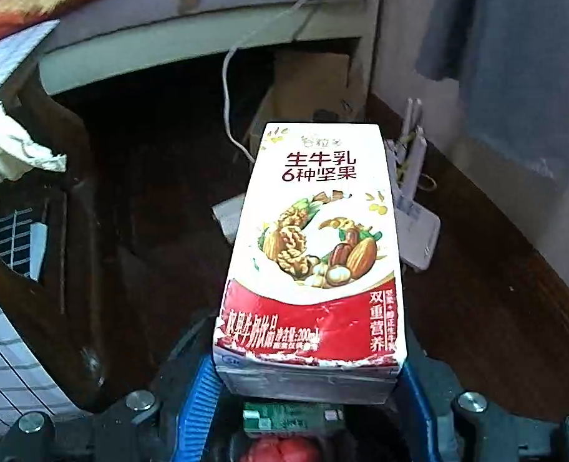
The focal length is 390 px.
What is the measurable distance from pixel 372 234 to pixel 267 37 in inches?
32.43

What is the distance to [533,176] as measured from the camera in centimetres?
57.6

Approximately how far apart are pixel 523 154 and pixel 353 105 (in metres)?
0.459

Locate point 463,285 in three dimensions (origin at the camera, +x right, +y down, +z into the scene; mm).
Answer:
(333, 103, 654)

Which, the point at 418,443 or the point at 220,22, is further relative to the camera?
the point at 220,22

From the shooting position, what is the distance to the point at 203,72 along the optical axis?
1.222 meters

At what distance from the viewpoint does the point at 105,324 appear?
0.549 m

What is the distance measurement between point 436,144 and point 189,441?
879mm

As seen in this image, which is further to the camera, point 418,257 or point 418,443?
point 418,257

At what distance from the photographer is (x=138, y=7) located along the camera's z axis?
25.12 inches

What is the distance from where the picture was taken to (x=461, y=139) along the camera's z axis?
0.739 metres

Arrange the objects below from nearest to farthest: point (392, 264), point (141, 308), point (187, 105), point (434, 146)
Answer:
point (392, 264), point (141, 308), point (434, 146), point (187, 105)

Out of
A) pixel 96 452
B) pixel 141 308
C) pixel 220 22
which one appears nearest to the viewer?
pixel 96 452

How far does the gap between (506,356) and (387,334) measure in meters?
0.601

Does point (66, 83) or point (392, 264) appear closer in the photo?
point (392, 264)

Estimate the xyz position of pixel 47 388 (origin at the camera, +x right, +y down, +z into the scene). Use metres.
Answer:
(-0.257, 0.168, 0.329)

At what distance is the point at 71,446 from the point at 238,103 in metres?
1.127

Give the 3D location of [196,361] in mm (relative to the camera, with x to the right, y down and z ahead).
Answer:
(-22, 32, 90)

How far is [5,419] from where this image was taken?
13.79 inches

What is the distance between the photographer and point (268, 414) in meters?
0.456

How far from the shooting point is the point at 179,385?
0.266 ft

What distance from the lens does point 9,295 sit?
0.283 m

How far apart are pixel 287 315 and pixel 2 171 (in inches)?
6.07
